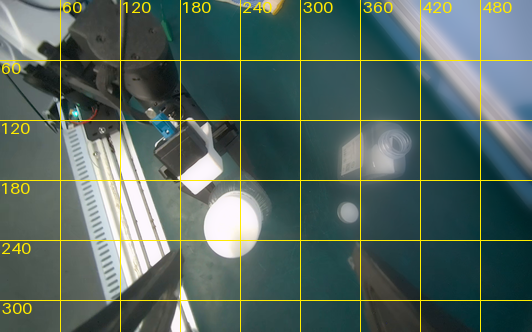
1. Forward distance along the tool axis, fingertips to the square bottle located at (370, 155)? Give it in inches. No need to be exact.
8 inches
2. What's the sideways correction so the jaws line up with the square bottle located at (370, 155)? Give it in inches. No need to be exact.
Right by 6 inches
